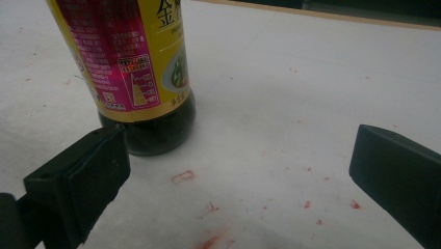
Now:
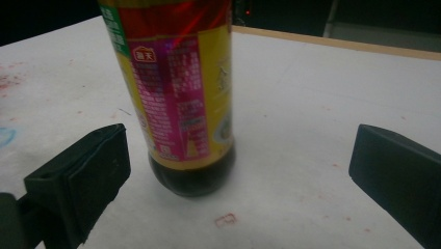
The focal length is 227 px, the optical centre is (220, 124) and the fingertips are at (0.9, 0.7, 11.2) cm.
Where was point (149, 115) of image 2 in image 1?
[83, 53]
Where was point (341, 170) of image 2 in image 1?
[305, 126]
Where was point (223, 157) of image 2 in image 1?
[177, 108]
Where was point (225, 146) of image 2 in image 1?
[179, 96]
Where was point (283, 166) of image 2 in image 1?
[246, 124]
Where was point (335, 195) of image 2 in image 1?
[297, 149]
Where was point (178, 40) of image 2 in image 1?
out of view
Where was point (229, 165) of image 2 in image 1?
[187, 121]
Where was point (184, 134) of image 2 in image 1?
[127, 76]
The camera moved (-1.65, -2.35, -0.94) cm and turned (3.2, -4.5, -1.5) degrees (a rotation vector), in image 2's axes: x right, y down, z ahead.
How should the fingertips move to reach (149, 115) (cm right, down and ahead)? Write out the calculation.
In image 1: (83, 53)
Lens distortion: small
Corrected for the turn = (83, 53) rotated by (-3.2, 4.5, 1.5) degrees = (110, 66)
Parallax in y = 66 - 115 = -49 px
Pixels from centre = 66 - 124 = -58 px
Depth = (focal length · move down - pixels from centre · move ahead) / parallax = (227 · (-2.35) - (-58) · (-0.94)) / (-49) = (-533.45 - 54.52) / (-49) = -587.97 / (-49) = 12.0 cm
Right of the camera = (x - centre x) · depth / focal length = (149 - 220) · 12.0 / 227 = -3.8 cm
Down from the camera = (y - centre y) · depth / focal length = (115 - 124) · 12.0 / 227 = -0.5 cm
Offset = (right, down, depth) - fingertips = (-3.8, -0.5, 12.0) - (0.9, 0.7, 11.2) = (-4.7, -1.2, 0.8) cm
Between the fingers? maybe
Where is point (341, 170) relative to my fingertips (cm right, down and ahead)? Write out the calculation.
In image 1: (305, 126)
Lens distortion: small
Corrected for the turn = (305, 126) rotated by (-3.2, 4.5, 1.5) degrees = (326, 142)
Parallax in y = 142 - 170 = -28 px
Pixels from centre = 142 - 124 = 18 px
Depth = (focal length · move down - pixels from centre · move ahead) / parallax = (227 · (-2.35) - 18 · (-0.94)) / (-28) = (-533.45 - (-16.92)) / (-28) = -516.53 / (-28) = 18.4 cm
Right of the camera = (x - centre x) · depth / focal length = (341 - 220) · 18.4 / 227 = 9.8 cm
Down from the camera = (y - centre y) · depth / focal length = (170 - 124) · 18.4 / 227 = 3.7 cm
Offset = (right, down, depth) - fingertips = (9.8, 3.7, 18.4) - (0.9, 0.7, 11.2) = (8.9, 3.0, 7.2) cm
Between the fingers? no
